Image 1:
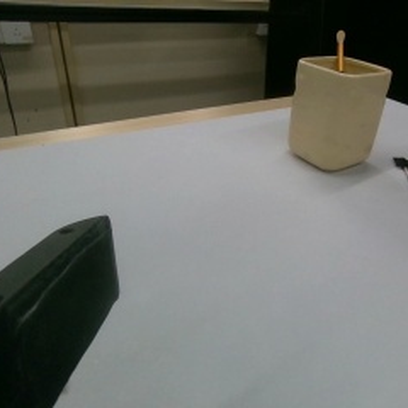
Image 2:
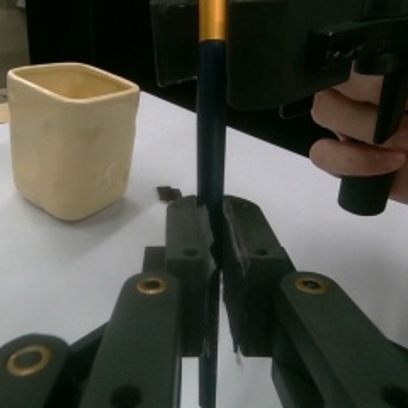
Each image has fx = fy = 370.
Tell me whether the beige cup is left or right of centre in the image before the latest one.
right
